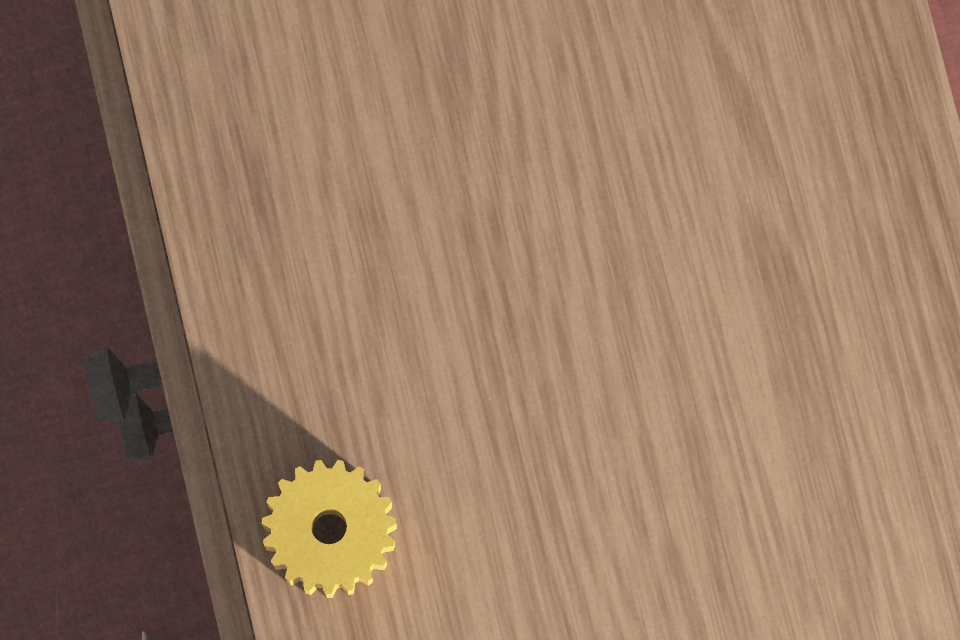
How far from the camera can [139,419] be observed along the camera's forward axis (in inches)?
53.45

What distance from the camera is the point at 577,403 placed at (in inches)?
45.91

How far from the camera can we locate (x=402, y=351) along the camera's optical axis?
1.17 m

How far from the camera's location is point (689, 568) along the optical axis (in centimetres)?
115.9

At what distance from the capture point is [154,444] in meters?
1.37

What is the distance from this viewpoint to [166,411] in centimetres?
136.8

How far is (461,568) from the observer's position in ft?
3.80

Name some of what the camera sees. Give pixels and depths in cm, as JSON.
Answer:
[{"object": "gear", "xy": [317, 503], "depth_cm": 113.8}]

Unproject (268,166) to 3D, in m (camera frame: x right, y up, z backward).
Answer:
(-0.074, 0.054, -1.176)

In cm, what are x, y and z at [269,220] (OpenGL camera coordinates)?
(-7.3, 3.5, -117.3)

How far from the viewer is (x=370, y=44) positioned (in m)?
1.18

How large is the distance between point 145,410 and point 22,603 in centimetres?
12.2

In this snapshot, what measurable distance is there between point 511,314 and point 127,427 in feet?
0.81

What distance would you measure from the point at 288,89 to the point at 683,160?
141 millimetres

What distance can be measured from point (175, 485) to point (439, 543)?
11.99 inches
